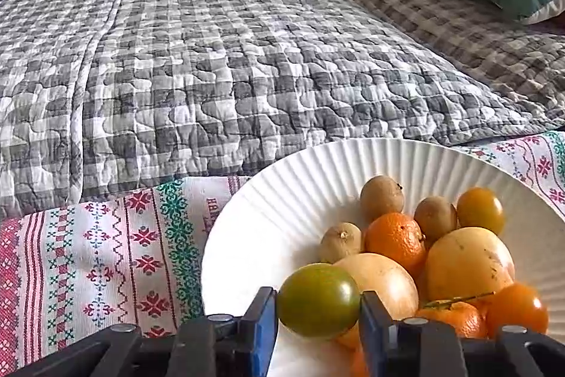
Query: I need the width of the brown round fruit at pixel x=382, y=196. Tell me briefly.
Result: roughly 2.6 centimeters
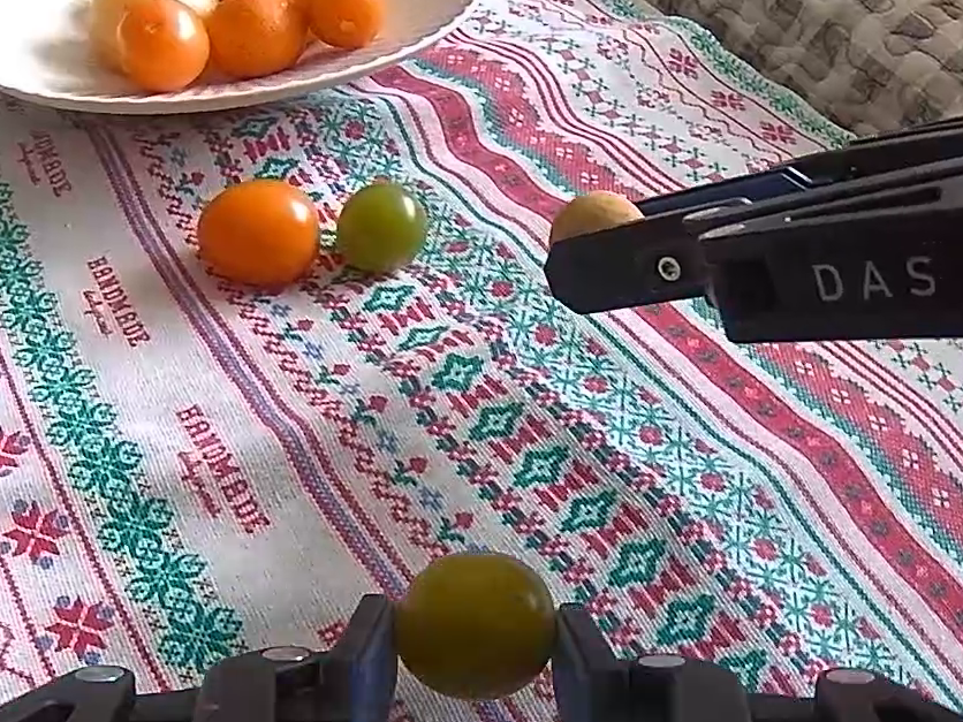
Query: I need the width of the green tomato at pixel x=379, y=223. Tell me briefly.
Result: roughly 2.7 centimeters
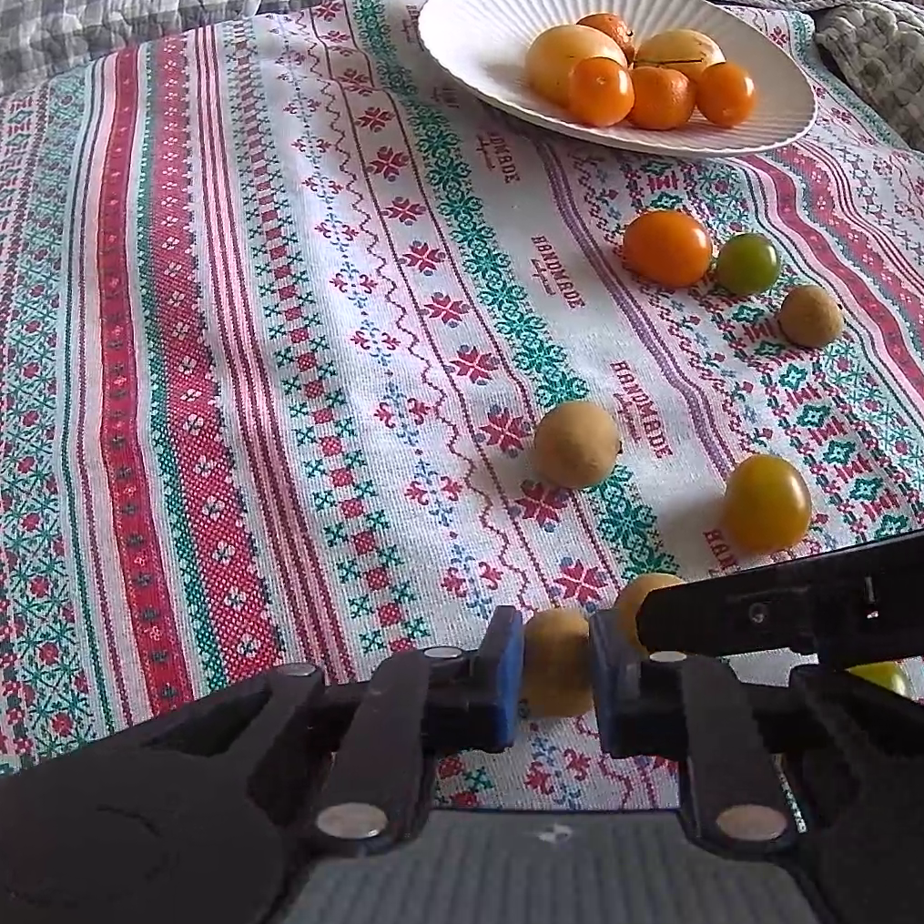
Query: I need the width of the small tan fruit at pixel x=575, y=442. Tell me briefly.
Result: roughly 2.7 centimeters
